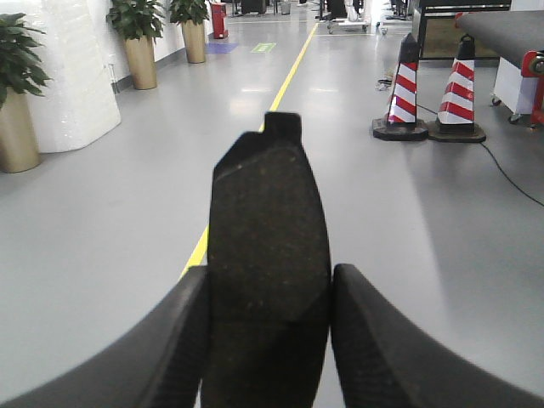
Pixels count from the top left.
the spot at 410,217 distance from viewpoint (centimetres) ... 203
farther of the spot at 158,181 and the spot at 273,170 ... spot at 158,181
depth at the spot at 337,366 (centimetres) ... 12
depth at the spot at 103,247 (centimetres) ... 193
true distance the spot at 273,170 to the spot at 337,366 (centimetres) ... 6
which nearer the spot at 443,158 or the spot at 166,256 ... spot at 166,256
